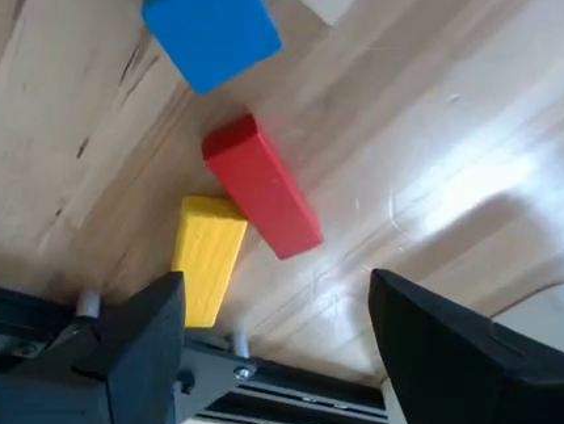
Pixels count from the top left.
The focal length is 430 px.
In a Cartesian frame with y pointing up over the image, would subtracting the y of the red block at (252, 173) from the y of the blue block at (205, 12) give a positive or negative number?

positive

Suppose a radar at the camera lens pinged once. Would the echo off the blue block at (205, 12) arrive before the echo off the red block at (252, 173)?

yes

